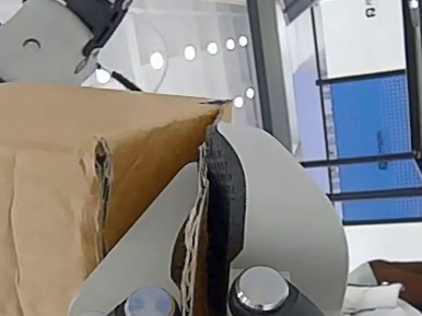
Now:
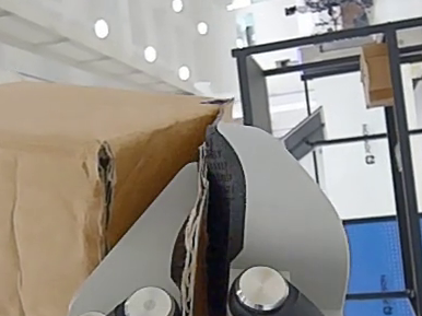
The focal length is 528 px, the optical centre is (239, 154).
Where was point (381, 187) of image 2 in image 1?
[383, 42]
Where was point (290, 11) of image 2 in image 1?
out of view
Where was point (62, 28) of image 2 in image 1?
out of view
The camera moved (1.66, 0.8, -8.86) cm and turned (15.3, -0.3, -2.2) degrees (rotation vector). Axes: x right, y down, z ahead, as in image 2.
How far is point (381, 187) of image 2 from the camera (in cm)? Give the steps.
Same point in image 1: (383, 42)
Lens distortion: small
With the camera's turn undone = (383, 42) rotated by (-15.3, 0.3, 2.2) degrees = (385, 190)
Parallax in x = 385 - 381 = 4 px, too small to triangulate
Estimated depth: about 425.3 cm
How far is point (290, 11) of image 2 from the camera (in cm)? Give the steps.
Same point in image 1: out of view, so can't triangulate
Estimated depth: about 534.2 cm
